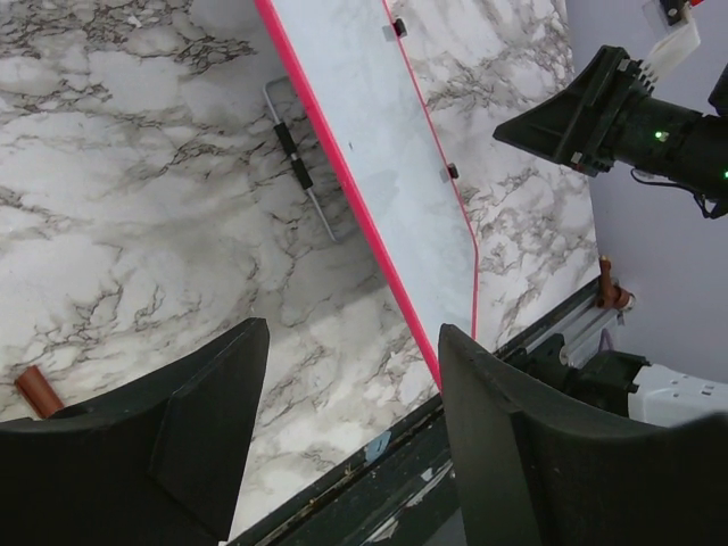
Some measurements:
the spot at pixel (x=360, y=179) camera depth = 227 mm.
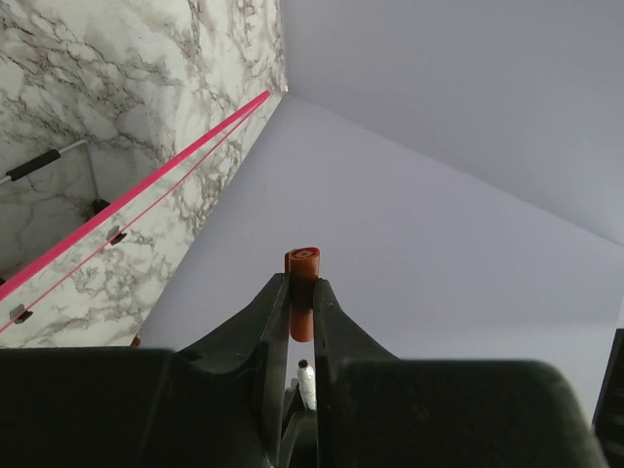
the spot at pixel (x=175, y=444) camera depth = 41 mm.
